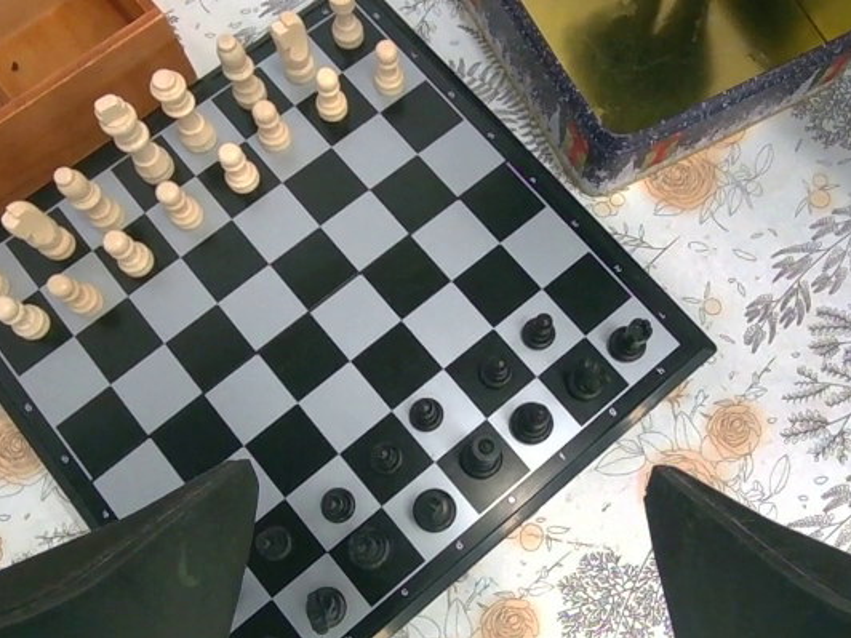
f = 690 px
Prompt: I need to line up with the black chessman seen at column 627, row 342. How far sideways?
Response: 0.077 metres to the right

Prompt: Looking down from my wrist, is the board seen at column 327, row 311 off to my left? Write 1 for yes and 0 for no.
Response: 1

Prompt: Determine if the end effector, advanced 0.06 metres along its pointing direction, would still be short of the black chessman seen at column 627, row 342. Write 1 for yes and 0 for no.
Response: 1

Prompt: How far forward is the board seen at column 327, row 311, measured from the fingertips along where the gripper points?
Response: approx. 0.163 metres

